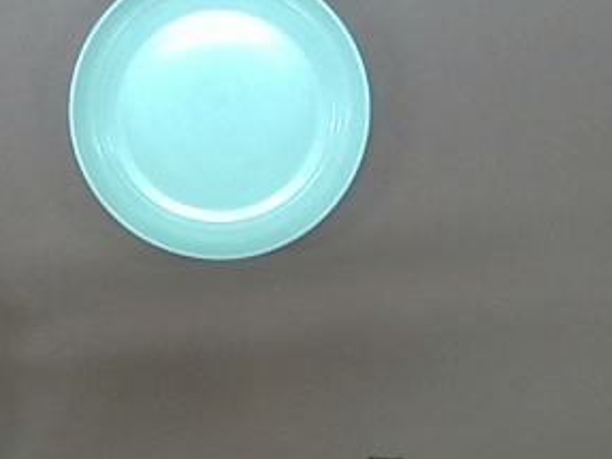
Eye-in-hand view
If I'm looking through this camera, how far away is the spot at 350,60? (Unit: inches) Round it. Return JSON. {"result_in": 21}
Estimate the camera's range to the spot at 263,206. (Unit: inches) Round it. Return JSON. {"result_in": 22}
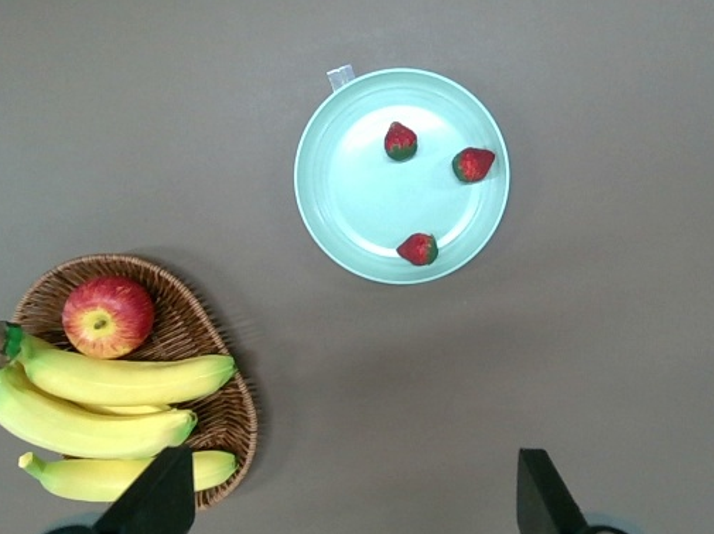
If I'm looking through this camera, how far away is the spot at 321,50? (Unit: inches) Round it. Return JSON. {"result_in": 20}
Estimate the camera's range to the spot at 139,229. (Unit: inches) Round it. Return JSON. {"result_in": 22}
